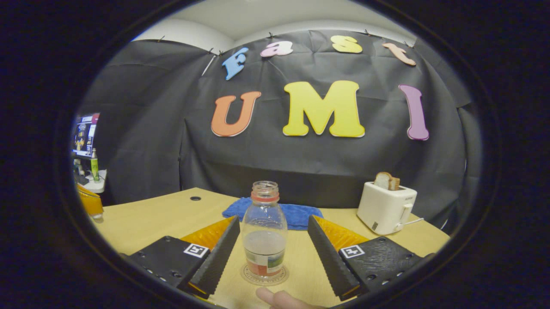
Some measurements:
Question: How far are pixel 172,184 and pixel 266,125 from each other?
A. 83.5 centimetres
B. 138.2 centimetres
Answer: A

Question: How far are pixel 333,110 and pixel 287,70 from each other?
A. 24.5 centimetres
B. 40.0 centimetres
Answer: B

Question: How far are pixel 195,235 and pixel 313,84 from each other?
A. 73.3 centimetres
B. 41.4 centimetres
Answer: A

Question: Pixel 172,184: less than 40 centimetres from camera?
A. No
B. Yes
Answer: A

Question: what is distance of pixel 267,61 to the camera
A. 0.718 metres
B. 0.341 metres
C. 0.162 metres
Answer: A

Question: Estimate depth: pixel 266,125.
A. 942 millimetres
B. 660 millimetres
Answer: B

